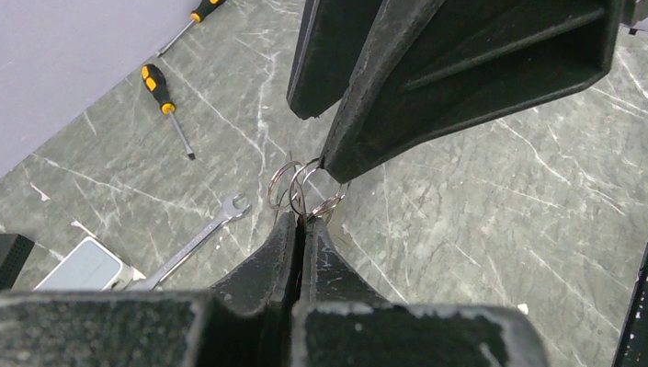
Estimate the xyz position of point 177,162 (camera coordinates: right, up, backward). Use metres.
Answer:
(-0.188, 0.027, -0.508)

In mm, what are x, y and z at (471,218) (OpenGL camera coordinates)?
(151, -36, -409)

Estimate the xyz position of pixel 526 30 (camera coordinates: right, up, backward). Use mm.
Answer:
(49, 37, -95)

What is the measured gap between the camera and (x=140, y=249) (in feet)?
1.453

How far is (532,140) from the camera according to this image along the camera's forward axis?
452mm

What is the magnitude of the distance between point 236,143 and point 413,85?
431 mm

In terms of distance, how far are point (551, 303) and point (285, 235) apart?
32.9cm

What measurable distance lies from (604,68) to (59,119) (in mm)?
663

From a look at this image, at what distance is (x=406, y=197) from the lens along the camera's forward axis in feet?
1.421

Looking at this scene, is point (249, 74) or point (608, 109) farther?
point (249, 74)

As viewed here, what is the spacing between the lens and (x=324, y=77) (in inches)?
5.35

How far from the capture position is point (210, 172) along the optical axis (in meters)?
0.492

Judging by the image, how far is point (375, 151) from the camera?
117 mm

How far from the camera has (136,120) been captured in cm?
56.5

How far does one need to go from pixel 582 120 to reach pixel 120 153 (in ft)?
1.908

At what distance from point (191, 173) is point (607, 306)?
455 mm

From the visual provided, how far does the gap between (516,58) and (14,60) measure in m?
0.610

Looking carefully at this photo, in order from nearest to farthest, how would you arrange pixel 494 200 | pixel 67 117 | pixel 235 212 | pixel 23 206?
pixel 494 200 < pixel 235 212 < pixel 23 206 < pixel 67 117

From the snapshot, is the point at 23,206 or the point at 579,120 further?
the point at 23,206

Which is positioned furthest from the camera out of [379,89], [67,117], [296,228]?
[67,117]

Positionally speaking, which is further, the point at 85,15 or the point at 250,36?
the point at 250,36

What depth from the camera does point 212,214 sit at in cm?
45.6

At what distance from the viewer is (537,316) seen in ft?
1.142
